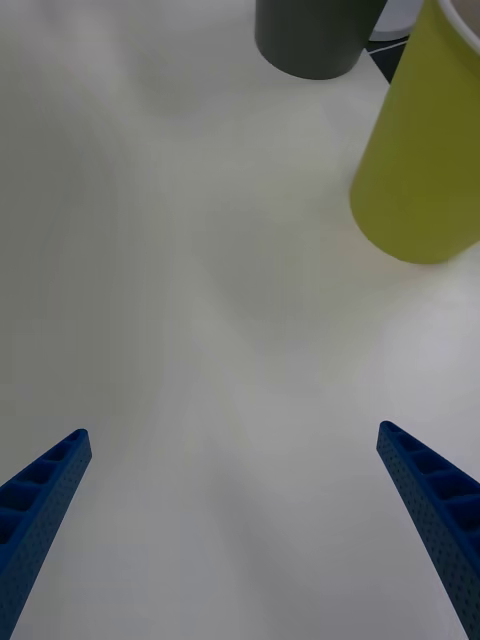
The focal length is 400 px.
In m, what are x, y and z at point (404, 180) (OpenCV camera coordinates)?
(0.156, -0.132, 0.360)

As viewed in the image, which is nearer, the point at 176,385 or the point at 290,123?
the point at 176,385

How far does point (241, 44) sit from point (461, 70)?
40.7 cm

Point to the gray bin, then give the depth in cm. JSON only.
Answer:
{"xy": [313, 41], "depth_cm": 49.1}

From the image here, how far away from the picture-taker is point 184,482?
34.4 cm

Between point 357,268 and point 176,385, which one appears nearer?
point 176,385

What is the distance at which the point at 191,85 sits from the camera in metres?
0.522

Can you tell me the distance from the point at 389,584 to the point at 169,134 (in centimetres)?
52.9

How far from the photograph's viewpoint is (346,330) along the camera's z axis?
414mm

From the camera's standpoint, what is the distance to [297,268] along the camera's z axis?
43.5cm

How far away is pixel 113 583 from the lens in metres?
0.307

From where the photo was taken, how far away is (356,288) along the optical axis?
43.3 cm

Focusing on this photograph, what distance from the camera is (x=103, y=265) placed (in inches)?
16.05

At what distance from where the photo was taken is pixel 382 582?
1.088ft

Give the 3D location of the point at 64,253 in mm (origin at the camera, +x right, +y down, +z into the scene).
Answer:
(-177, -72, 405)

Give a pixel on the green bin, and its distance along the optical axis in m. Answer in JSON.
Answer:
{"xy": [420, 169], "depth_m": 0.338}

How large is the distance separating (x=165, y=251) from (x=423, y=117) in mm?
267

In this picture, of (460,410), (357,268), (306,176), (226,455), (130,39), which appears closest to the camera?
(226,455)

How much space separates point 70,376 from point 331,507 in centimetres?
26.5
